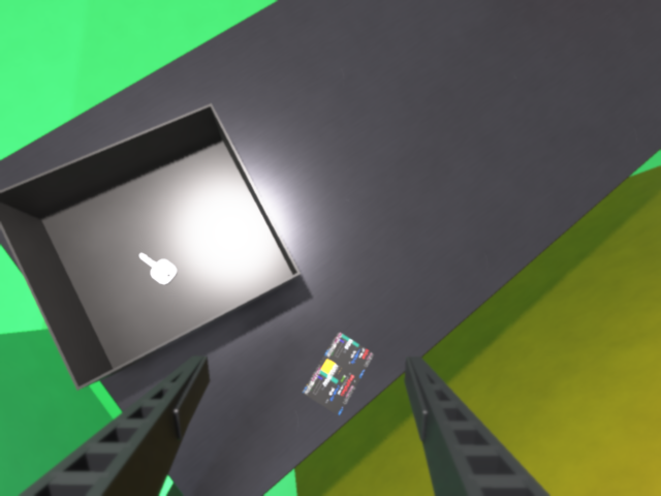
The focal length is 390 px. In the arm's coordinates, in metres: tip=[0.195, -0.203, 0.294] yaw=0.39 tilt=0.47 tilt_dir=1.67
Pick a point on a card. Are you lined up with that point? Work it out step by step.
Card: pixel (338, 373)
Where the gripper would land: (286, 323)
Error right in the picture ≈ 0.066 m
Error up in the picture ≈ -0.063 m
Picture right, in the arm's axes = (cos(yaw), sin(yaw)) = (cos(0.39), sin(0.39)) = (0.925, 0.380)
Picture up, in the arm's axes = (-sin(yaw), cos(yaw)) = (-0.380, 0.925)
Move = error right * picture right + error up * picture up = 0.066 * (0.925, 0.380) + (-0.063) * (-0.380, 0.925) = (0.085, -0.033) m
Target = tip + move = (0.195, -0.203) + (0.085, -0.033) = (0.280, -0.236) m
Distance to move = sqrt(0.085^2 + (-0.033)^2) = 0.091 m
Lined up (within 0.02 m)? 0.091 >= 0.02, so no
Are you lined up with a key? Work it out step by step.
Key: pixel (160, 270)
Where the gripper would land: (286, 323)
Error right in the picture ≈ -0.151 m
Error up in the picture ≈ 0.063 m
Picture right, in the arm's axes = (cos(yaw), sin(yaw)) = (cos(0.39), sin(0.39)) = (0.925, 0.380)
Picture up, in the arm's axes = (-sin(yaw), cos(yaw)) = (-0.380, 0.925)
Move = error right * picture right + error up * picture up = -0.151 * (0.925, 0.380) + 0.063 * (-0.380, 0.925) = (-0.164, 0.001) m
Target = tip + move = (0.195, -0.203) + (-0.164, 0.001) = (0.031, -0.202) m
Distance to move = sqrt((-0.164)^2 + 0.001^2) = 0.164 m
Lined up (within 0.02 m)? 0.164 >= 0.02, so no
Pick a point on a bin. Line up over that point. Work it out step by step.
Bin: pixel (155, 216)
Where the gripper would land: (286, 323)
Error right in the picture ≈ -0.163 m
Error up in the picture ≈ 0.131 m
Picture right, in the arm's axes = (cos(yaw), sin(yaw)) = (cos(0.39), sin(0.39)) = (0.925, 0.380)
Picture up, in the arm's axes = (-sin(yaw), cos(yaw)) = (-0.380, 0.925)
Move = error right * picture right + error up * picture up = -0.163 * (0.925, 0.380) + 0.131 * (-0.380, 0.925) = (-0.201, 0.059) m
Target = tip + move = (0.195, -0.203) + (-0.201, 0.059) = (-0.006, -0.144) m
Distance to move = sqrt((-0.201)^2 + 0.059^2) = 0.209 m
Lined up before moving (within 0.02 m)? 0.209 >= 0.02, so no
